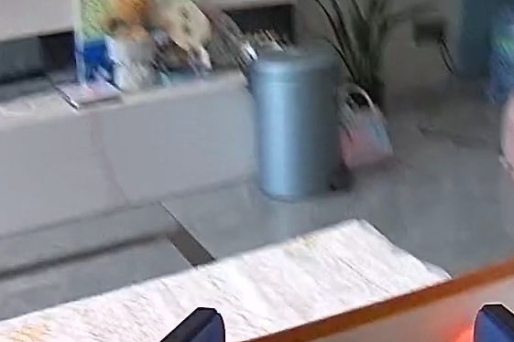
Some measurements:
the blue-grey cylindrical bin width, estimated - 0.2 m.
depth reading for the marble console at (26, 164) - 1.6 m.
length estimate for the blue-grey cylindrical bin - 0.4 m.
